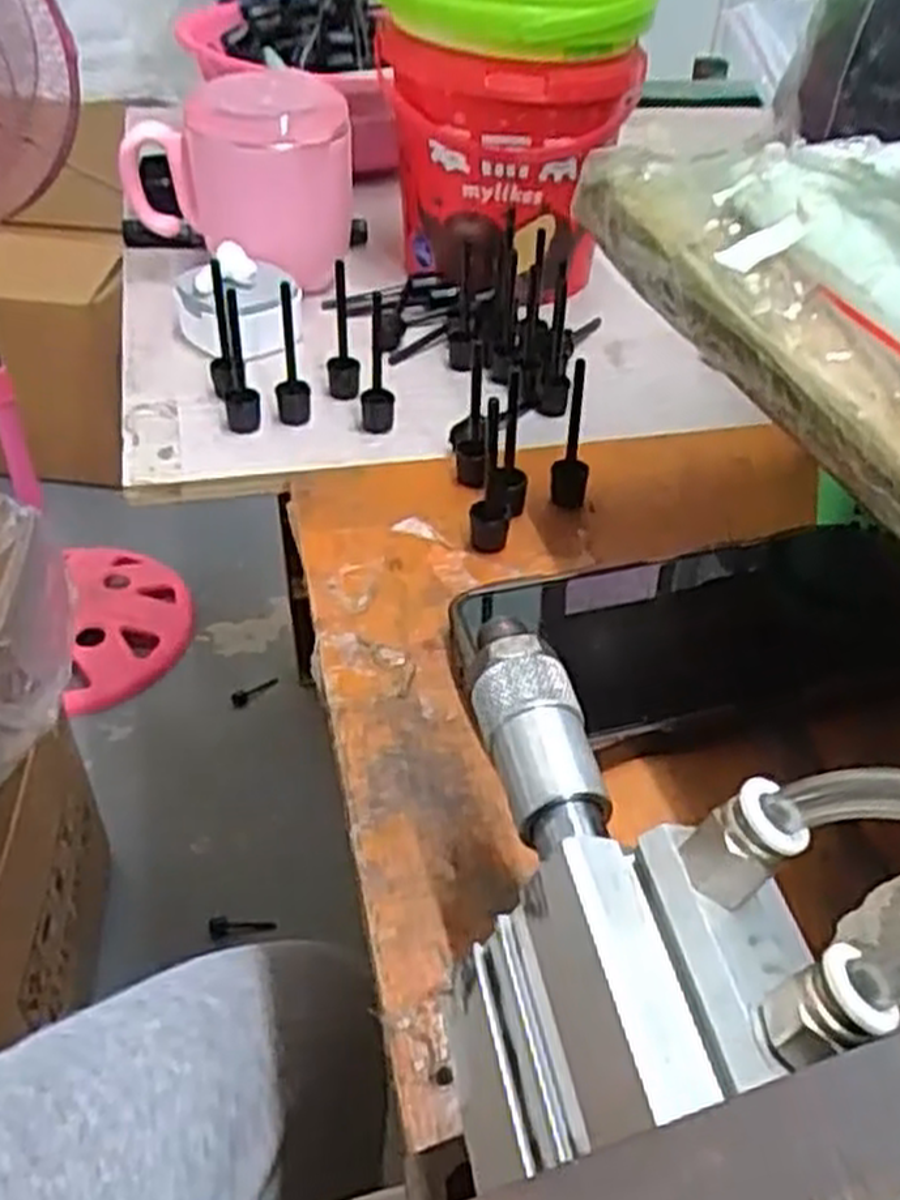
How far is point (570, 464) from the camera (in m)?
0.397
